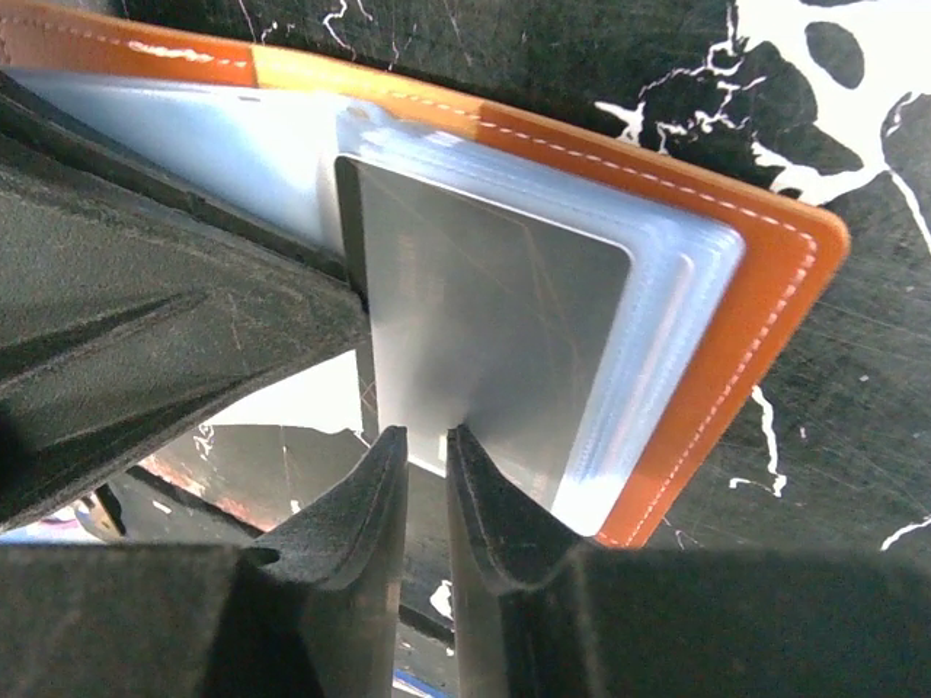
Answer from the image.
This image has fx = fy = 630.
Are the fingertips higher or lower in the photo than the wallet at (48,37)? lower
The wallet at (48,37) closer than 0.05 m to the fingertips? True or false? false
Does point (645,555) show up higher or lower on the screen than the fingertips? lower
